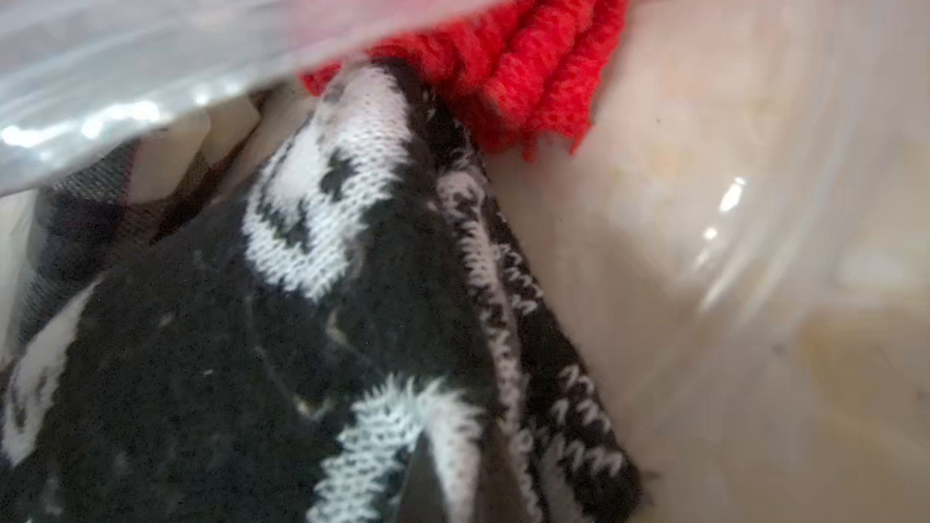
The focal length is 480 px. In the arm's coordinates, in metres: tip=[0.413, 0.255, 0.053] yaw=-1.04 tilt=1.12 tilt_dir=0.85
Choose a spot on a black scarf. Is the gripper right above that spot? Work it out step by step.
Black scarf: at (212, 404)
Going straight down, the gripper lands at: (539, 482)
Offset right in the image: about -0.058 m
Offset up in the image: about 0.013 m
Image right, in the arm's axes = (cos(yaw), sin(yaw)) = (cos(-1.04), sin(-1.04)) = (0.506, -0.862)
Image up, in the arm's axes = (-sin(yaw), cos(yaw)) = (0.862, 0.506)
Move = offset right * image right + offset up * image up = -0.058 * (0.506, -0.862) + 0.013 * (0.862, 0.506) = (-0.018, 0.057) m
Goal = tip + move = (0.413, 0.255) + (-0.018, 0.057) = (0.395, 0.312) m
Distance to move = sqrt((-0.018)^2 + 0.057^2) = 0.060 m
Lined up (within 0.02 m)? 0.060 >= 0.02, so no
